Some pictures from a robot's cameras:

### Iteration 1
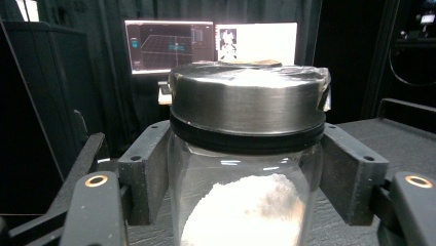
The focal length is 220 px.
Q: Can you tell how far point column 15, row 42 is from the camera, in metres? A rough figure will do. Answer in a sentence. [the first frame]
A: Looking through the camera, point column 15, row 42 is about 1.2 m away.

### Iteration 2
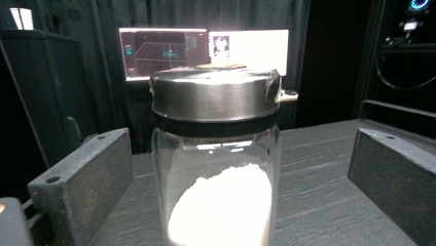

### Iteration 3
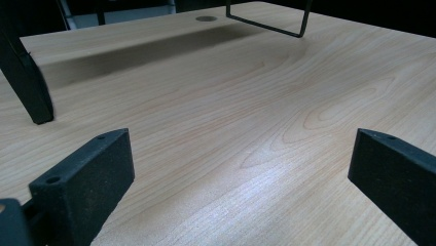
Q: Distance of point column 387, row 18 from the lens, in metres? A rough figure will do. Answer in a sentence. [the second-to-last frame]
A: Relative to the camera, point column 387, row 18 sits at a depth of 1.1 m.
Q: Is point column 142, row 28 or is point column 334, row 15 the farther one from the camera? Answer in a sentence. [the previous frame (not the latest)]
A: Of point column 142, row 28 and point column 334, row 15, the more distant from the viewpoint is point column 142, row 28.
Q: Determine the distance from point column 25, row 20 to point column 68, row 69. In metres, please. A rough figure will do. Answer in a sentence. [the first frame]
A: The real-world distance between point column 25, row 20 and point column 68, row 69 is approximately 0.3 m.
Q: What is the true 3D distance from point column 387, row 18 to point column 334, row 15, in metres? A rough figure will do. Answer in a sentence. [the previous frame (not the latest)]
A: Point column 387, row 18 and point column 334, row 15 are 0.4 m apart.
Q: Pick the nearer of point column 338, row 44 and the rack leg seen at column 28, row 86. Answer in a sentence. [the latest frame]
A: Of point column 338, row 44 and the rack leg seen at column 28, row 86, the one in front from the camera's view is the rack leg seen at column 28, row 86.
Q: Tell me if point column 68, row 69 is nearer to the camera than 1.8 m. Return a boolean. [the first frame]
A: true
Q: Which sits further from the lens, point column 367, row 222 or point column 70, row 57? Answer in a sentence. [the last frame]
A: Out of point column 70, row 57 and point column 367, row 222, the one further from the camera is point column 70, row 57.
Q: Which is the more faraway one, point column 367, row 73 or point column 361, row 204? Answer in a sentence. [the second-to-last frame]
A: As for point column 367, row 73 and point column 361, row 204, the farther away is point column 367, row 73.
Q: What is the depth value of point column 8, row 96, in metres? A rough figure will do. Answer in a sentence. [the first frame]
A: Seen from the camera, point column 8, row 96 lies at a depth of 1.1 m.
